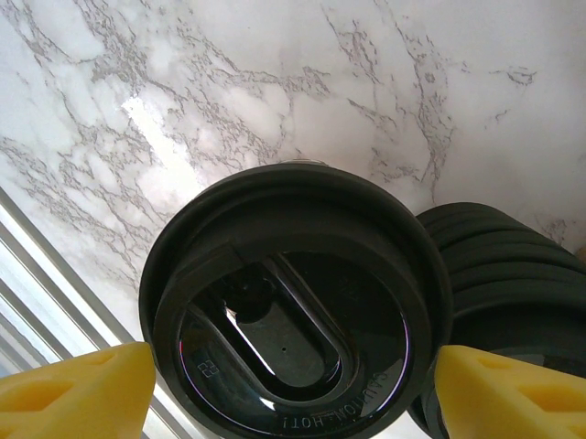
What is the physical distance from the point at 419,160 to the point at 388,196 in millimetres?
114

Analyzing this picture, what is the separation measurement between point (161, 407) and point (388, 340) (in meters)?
0.235

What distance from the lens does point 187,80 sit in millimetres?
187

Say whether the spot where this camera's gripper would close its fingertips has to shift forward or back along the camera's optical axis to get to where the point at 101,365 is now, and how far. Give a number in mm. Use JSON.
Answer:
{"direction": "back", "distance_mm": 17}

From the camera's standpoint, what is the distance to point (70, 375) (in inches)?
2.83

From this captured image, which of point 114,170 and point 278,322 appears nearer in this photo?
point 278,322

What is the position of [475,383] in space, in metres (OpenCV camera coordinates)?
(0.038, 0.033, 0.074)

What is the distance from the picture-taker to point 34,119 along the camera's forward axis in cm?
19.8

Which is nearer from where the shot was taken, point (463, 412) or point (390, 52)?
point (463, 412)

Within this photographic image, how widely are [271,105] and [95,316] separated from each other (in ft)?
0.591

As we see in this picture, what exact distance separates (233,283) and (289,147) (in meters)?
0.123

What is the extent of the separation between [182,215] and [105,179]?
14.0 centimetres

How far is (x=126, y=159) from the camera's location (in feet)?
0.663

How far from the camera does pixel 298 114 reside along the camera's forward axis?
189 mm

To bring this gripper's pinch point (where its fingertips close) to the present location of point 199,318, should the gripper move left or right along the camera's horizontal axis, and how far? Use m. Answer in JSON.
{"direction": "left", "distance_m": 0.023}

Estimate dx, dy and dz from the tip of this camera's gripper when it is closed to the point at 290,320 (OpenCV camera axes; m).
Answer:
(-0.001, -0.012, -0.006)

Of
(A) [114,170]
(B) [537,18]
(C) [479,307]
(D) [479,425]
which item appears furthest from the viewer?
(A) [114,170]

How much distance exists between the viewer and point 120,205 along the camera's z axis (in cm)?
21.1

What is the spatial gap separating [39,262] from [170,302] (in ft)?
0.643

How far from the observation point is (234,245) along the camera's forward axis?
7.7cm

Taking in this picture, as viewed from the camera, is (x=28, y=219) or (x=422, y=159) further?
(x=28, y=219)

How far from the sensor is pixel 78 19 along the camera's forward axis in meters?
0.180

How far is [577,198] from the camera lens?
0.195 meters

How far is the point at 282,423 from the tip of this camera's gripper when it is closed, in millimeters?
21

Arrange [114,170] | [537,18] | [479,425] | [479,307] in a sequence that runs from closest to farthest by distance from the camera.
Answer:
[479,425], [479,307], [537,18], [114,170]

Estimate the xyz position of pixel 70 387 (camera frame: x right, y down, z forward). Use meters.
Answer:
(-0.043, 0.032, 0.069)

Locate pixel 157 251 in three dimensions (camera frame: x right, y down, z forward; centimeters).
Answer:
(-3.6, 0.8, 9.6)
